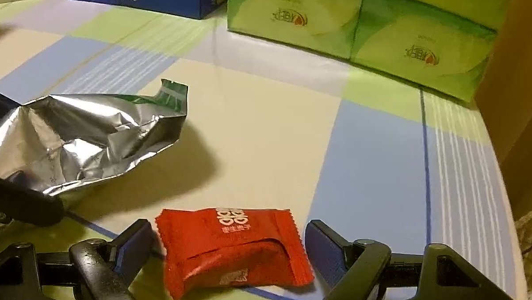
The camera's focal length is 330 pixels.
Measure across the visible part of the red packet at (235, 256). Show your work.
Actual span ≈ 3.6 cm
Opposite edges: (230, 208), (238, 284)
Apparent span = √((238 − 230)² + (284 − 208)²) = 76 px
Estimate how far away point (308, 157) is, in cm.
20.9
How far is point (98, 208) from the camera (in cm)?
17.2
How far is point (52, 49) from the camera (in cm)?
29.9
